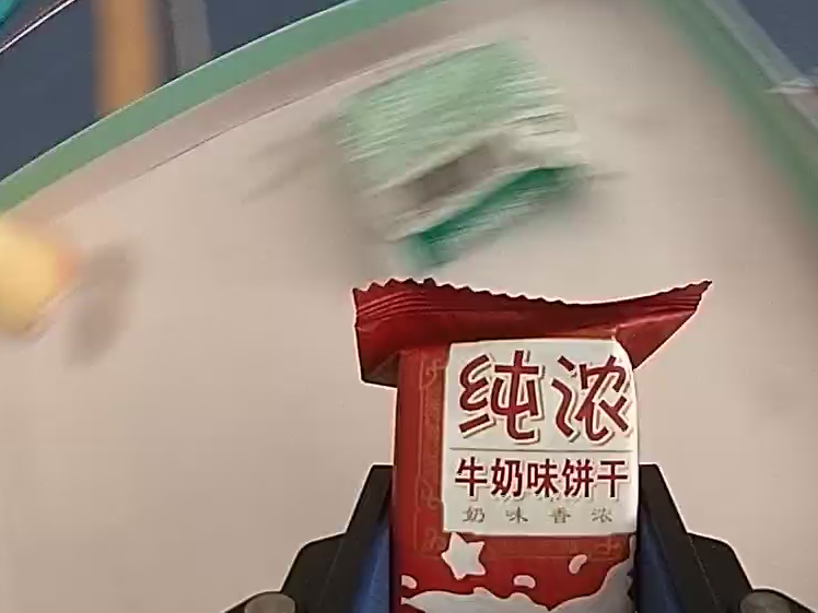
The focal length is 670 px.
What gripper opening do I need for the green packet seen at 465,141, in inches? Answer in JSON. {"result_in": 2.5}
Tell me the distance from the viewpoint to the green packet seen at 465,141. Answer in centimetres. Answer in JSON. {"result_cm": 18.6}
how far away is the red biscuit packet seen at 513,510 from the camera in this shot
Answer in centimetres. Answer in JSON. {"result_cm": 10.3}
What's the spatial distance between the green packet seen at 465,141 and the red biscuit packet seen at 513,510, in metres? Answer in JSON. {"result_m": 0.116}
